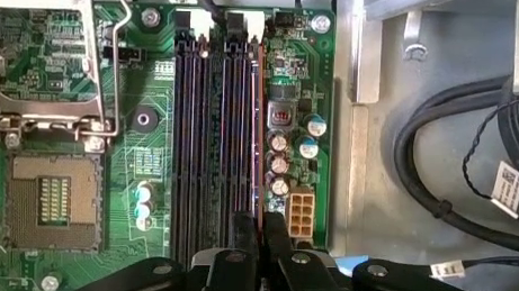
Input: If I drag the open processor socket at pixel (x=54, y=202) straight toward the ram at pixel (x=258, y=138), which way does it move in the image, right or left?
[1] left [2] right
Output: 2
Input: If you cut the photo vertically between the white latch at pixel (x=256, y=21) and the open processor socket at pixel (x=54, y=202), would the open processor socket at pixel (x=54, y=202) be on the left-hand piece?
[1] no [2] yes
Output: 2
